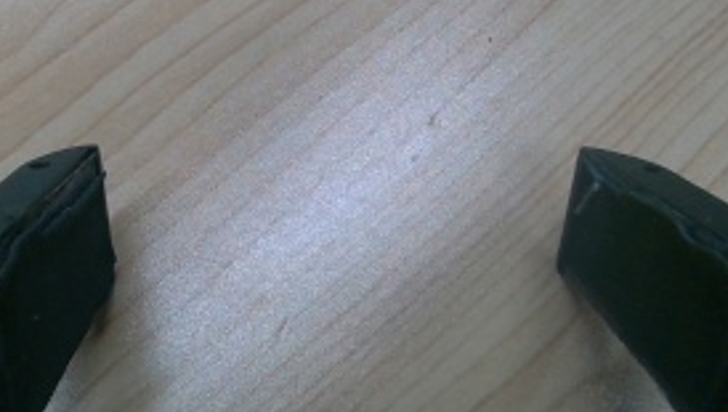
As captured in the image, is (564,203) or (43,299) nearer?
(43,299)

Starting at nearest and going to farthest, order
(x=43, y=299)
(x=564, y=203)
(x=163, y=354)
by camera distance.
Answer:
(x=43, y=299)
(x=163, y=354)
(x=564, y=203)

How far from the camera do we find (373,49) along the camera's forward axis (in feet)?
0.407

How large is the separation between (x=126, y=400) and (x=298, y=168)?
0.051 m

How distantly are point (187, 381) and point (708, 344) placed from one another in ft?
0.239

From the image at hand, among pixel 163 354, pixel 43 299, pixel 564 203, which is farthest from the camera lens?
pixel 564 203

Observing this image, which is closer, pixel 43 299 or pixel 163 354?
pixel 43 299

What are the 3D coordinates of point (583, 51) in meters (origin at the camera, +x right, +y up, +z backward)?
(0.047, 0.034, -0.130)

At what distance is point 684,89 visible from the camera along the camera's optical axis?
0.129 metres

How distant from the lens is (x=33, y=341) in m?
0.058

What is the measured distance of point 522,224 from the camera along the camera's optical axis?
0.112 m

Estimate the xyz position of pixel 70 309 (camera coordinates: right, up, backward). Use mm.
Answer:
(-35, -13, -66)

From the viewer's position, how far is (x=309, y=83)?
119 millimetres

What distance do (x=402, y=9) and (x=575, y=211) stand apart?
7.4 cm

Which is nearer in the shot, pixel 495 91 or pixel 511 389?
pixel 511 389

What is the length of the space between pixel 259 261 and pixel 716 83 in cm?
10.4

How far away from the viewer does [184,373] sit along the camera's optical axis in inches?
3.69

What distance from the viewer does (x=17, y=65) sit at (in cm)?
11.2

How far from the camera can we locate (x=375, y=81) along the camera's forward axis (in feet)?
0.396

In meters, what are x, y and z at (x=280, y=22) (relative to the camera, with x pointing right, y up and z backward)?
(-0.019, 0.040, -0.124)

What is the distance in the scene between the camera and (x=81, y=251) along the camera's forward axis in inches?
2.70

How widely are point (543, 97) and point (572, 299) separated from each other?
0.043 m
